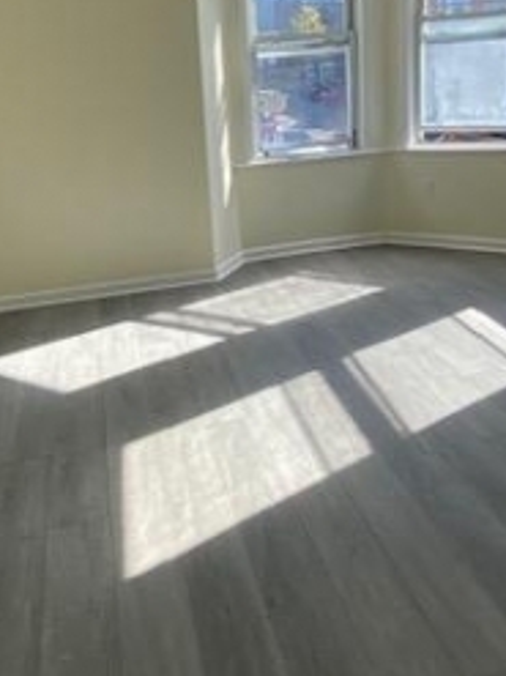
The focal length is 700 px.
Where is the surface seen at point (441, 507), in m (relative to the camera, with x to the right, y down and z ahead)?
(0.58, 0.49, 2.27)

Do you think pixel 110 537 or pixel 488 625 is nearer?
pixel 488 625

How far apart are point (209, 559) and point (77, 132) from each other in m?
2.60

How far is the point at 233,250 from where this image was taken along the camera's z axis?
4.57 m

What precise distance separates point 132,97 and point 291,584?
2810 mm

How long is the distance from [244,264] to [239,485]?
242cm

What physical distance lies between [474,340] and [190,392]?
4.46ft

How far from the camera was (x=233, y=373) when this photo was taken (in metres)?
3.20

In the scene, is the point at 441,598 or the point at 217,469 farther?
the point at 217,469

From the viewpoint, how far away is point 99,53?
3.68 metres

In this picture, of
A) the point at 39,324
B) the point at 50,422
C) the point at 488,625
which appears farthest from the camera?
the point at 39,324

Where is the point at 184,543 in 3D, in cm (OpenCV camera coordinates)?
(-20, 57, 222)

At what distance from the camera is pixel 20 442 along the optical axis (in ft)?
9.16

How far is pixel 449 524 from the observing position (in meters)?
2.20

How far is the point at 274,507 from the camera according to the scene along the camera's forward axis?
2.33 m

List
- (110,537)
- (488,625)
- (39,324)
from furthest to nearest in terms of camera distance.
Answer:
(39,324), (110,537), (488,625)

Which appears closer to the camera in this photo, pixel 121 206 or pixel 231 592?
pixel 231 592

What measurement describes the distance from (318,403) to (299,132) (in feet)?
7.69

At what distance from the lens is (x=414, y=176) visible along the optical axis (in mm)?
4644

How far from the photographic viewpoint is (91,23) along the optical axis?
11.8ft

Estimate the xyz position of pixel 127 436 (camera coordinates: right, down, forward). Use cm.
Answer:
(-47, 34, 278)

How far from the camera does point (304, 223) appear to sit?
4.76m

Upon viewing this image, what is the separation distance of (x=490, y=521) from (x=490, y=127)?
3.01 metres
